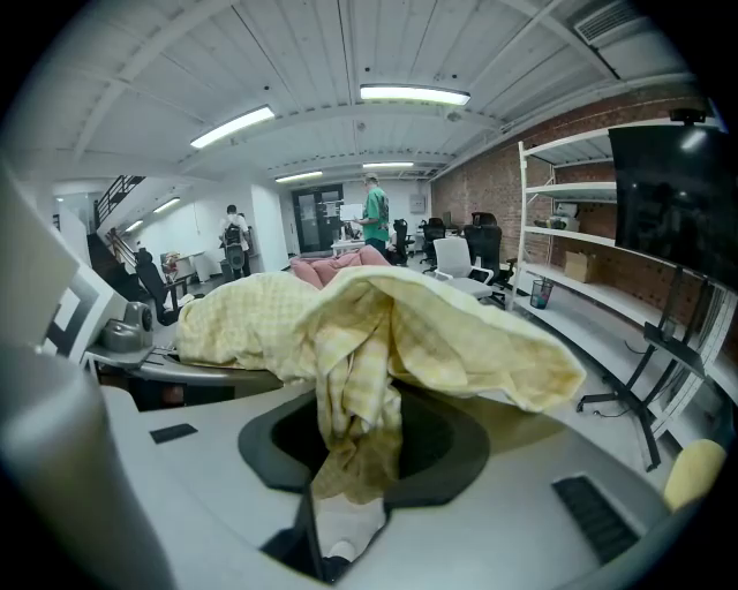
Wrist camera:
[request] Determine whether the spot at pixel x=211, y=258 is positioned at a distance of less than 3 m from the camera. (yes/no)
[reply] No.
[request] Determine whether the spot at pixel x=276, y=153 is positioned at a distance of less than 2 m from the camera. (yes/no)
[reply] No.
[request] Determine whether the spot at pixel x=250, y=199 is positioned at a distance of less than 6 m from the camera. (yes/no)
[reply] Yes.
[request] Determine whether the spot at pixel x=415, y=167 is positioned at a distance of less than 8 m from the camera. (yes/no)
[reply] Yes.
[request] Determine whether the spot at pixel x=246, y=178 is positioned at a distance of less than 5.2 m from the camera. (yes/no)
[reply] Yes.
